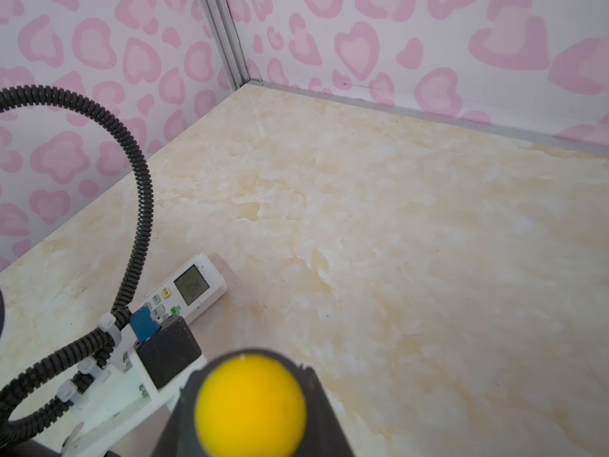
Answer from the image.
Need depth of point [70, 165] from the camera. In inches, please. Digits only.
19.0
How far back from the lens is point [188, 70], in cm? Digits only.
57.6
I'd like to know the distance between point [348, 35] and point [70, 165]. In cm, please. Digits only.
50.0
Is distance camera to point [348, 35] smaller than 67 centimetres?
yes
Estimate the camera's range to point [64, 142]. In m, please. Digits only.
0.463
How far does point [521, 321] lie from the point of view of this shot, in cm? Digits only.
25.0
